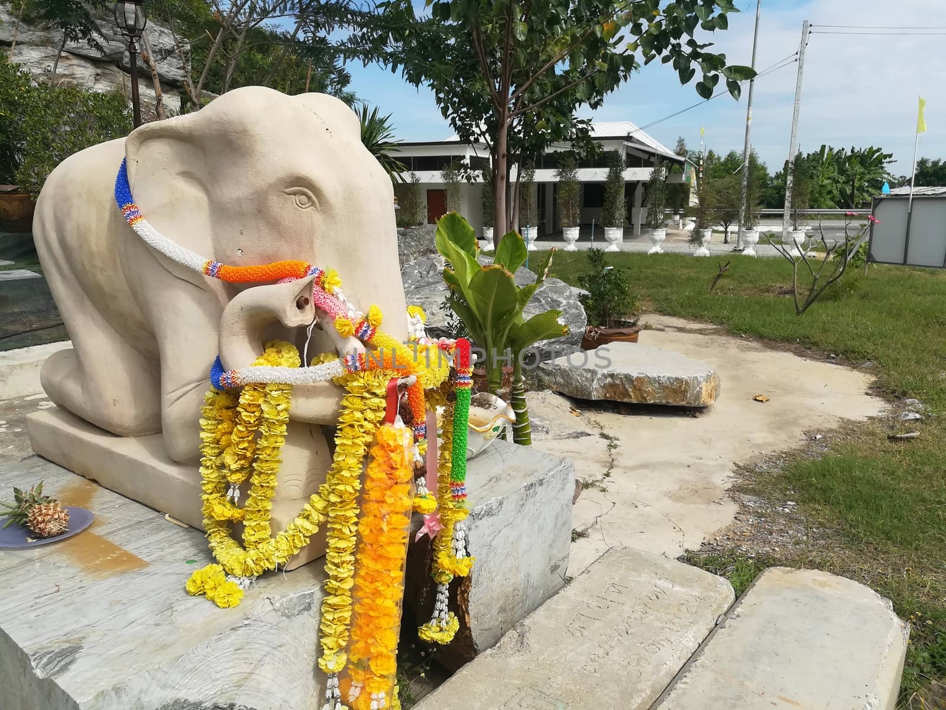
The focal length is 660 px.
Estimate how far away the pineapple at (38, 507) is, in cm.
206.2
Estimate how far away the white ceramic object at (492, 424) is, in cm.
295.1
